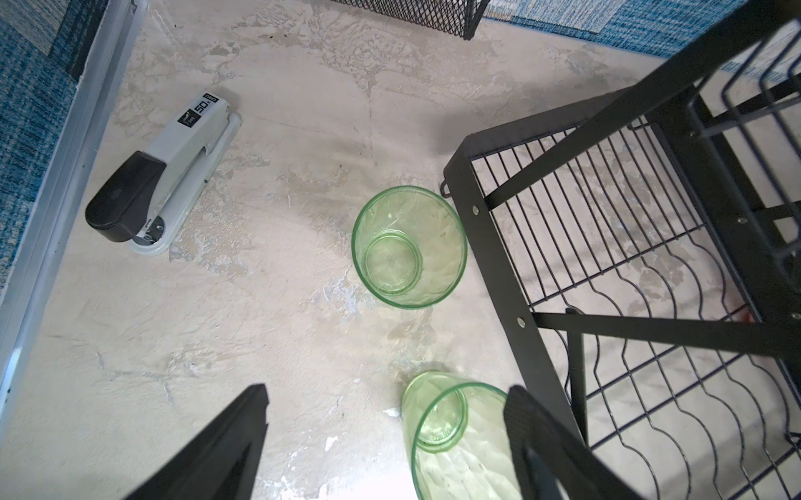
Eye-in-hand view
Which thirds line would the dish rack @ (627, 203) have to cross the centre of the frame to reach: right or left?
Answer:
Left
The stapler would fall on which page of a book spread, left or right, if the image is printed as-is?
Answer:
Left
